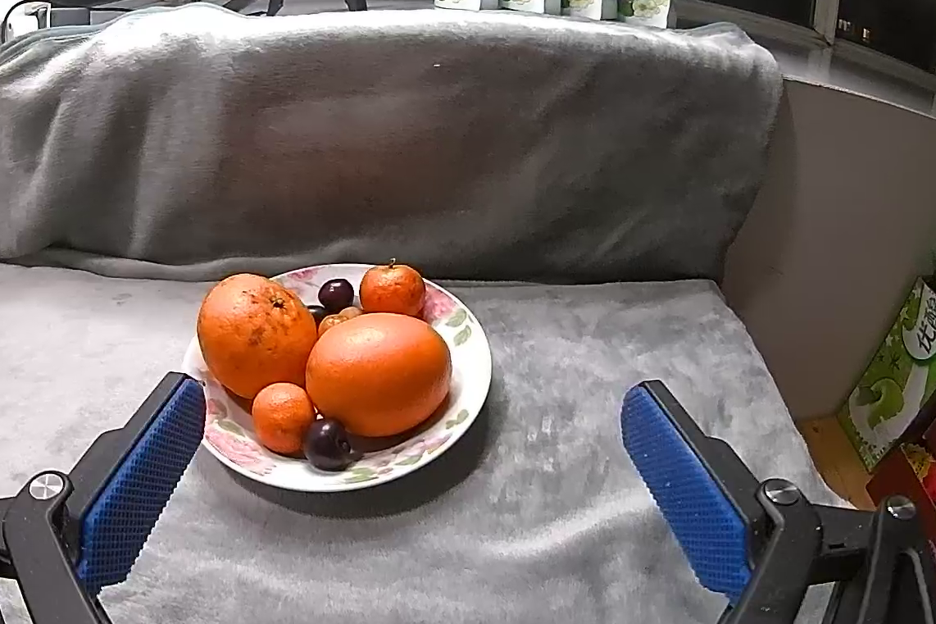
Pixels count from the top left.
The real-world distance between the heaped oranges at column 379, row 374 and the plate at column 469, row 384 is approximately 6.0 centimeters.
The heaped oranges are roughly 7.4 centimeters across.
